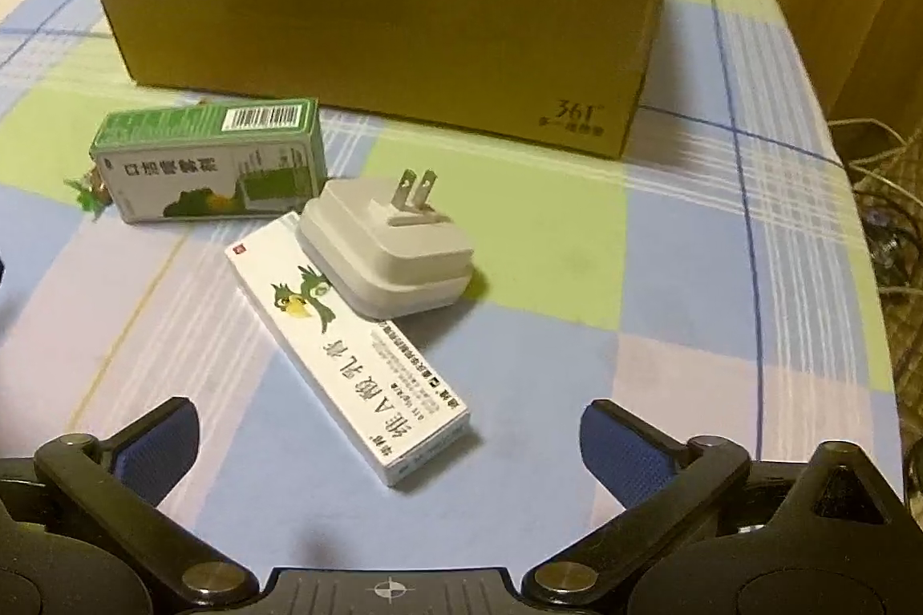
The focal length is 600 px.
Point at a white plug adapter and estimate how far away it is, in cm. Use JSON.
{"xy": [386, 245], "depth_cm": 22.9}
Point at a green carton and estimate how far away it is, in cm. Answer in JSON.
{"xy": [212, 172], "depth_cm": 28.4}
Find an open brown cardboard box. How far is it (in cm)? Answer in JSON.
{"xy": [383, 18], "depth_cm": 29.6}
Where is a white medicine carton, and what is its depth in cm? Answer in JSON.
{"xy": [352, 347], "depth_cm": 23.1}
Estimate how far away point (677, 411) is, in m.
0.24
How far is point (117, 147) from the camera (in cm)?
27.1
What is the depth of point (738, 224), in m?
0.30
